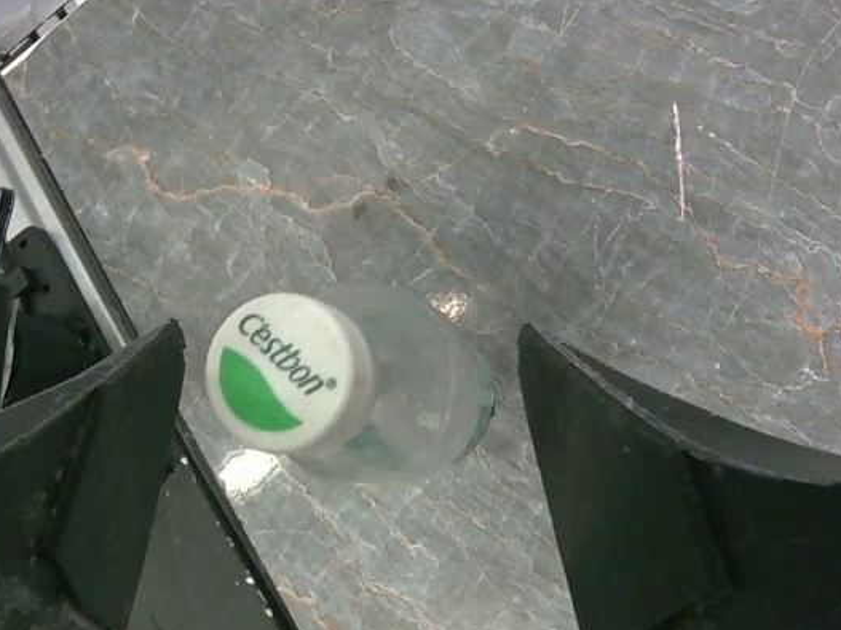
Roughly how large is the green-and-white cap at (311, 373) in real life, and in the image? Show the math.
True size: about 3.3 cm
Edges: (206, 373), (372, 373)
Size in pixels = 372 - 206 = 166 px
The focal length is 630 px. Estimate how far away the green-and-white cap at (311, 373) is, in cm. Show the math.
Depth = focal length * true size / size in pixels = 630 * 3.3 / 166 = 12.5 cm
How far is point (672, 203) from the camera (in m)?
0.327
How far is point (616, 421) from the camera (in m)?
0.095
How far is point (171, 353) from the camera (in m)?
0.140
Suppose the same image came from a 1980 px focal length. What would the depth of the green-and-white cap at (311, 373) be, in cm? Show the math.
Depth = focal length * true size / size in pixels = 1980 * 3.3 / 166 = 39.4 cm
